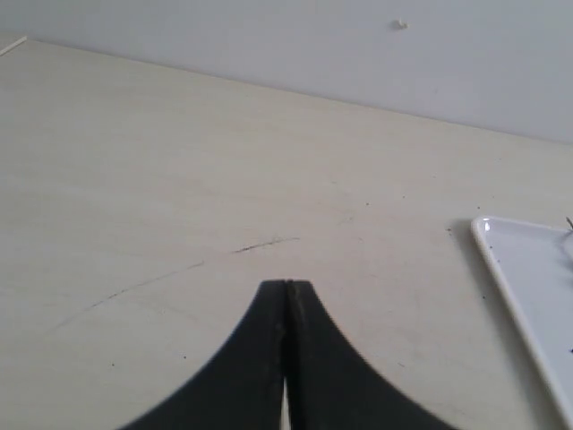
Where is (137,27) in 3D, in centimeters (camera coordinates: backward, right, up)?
(-61.6, -20.4, 23.2)

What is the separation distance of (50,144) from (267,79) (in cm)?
32.2

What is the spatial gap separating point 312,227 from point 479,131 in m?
0.395

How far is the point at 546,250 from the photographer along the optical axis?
44.5 cm

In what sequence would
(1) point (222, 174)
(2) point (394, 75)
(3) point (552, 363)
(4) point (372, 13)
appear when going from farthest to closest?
(2) point (394, 75)
(4) point (372, 13)
(1) point (222, 174)
(3) point (552, 363)

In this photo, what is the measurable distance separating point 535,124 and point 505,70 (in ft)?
0.369

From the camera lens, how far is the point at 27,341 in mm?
271

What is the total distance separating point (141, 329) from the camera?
29.1 cm

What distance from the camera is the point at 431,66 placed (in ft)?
2.083

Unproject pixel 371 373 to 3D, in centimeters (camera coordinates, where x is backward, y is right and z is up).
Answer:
(-7.5, 1.5, -3.0)

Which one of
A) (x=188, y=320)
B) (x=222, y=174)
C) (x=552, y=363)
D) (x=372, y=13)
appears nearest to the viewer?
(x=188, y=320)

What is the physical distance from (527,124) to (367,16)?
1.012 feet

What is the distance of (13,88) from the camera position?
1.688 ft

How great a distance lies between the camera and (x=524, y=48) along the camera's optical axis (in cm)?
61.5

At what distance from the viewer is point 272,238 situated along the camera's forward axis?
0.387 m

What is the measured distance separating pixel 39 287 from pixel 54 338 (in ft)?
0.148

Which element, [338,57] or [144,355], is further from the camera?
[338,57]

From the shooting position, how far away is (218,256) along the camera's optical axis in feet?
1.176

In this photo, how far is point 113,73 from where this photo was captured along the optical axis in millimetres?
601

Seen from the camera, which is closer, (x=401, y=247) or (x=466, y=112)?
(x=401, y=247)

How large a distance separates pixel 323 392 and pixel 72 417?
229mm

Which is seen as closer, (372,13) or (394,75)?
(372,13)

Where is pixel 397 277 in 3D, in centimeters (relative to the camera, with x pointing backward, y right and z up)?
(-37.7, 9.7, -7.0)
